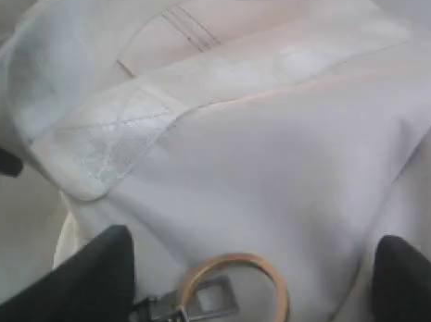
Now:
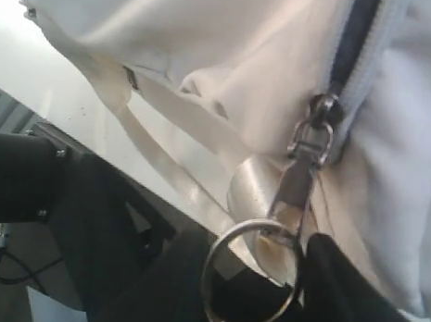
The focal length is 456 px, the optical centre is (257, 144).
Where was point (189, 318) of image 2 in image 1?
on the gripper
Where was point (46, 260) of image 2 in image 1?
out of view
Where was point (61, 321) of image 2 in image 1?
out of view
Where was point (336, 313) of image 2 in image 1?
on the gripper
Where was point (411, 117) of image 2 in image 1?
out of view
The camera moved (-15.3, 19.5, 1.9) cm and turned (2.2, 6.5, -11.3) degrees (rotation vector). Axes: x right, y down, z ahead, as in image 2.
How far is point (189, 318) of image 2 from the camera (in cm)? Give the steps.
Match in image 1: it moves with the camera, so can't triangulate
Depth by eye ~ 7.5 cm
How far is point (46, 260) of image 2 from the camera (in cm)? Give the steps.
Match in image 1: out of view, so can't triangulate
Depth by eye ~ 52.7 cm
